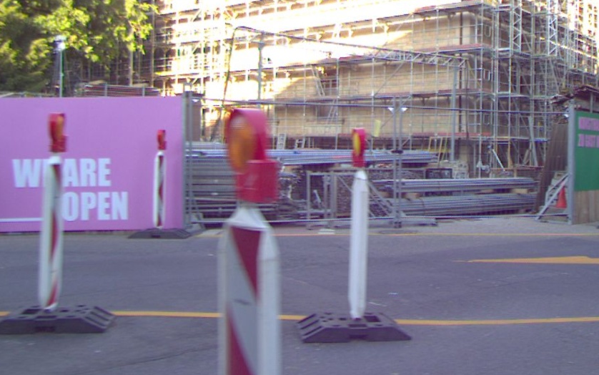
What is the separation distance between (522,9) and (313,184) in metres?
25.9

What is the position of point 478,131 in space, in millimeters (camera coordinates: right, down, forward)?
(8412, -2504, 32196)

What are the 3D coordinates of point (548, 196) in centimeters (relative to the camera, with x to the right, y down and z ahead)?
(527, 19, 1446)

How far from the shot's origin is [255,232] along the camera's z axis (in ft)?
34.2

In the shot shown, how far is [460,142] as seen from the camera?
34777 millimetres

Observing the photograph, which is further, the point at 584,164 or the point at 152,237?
the point at 584,164

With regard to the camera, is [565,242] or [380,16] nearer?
[565,242]

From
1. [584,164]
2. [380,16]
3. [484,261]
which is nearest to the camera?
[484,261]

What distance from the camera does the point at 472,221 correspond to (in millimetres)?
11940

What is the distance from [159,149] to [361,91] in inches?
1083

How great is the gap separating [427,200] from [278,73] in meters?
31.8

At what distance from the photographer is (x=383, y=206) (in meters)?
12.3

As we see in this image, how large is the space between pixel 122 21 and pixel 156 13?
682 centimetres

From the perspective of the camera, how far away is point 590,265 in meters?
8.14

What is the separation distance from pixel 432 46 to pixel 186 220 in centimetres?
2556

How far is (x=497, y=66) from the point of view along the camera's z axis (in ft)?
122

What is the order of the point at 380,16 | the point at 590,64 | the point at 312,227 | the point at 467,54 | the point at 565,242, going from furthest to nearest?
1. the point at 590,64
2. the point at 380,16
3. the point at 467,54
4. the point at 312,227
5. the point at 565,242

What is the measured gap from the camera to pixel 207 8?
156 ft

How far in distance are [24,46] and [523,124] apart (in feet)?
88.8

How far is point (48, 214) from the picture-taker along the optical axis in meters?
5.35

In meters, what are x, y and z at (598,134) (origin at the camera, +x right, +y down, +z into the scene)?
(6.07, -1.01, 13.74)

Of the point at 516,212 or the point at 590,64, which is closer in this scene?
the point at 516,212

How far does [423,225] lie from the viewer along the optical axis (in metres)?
11.4
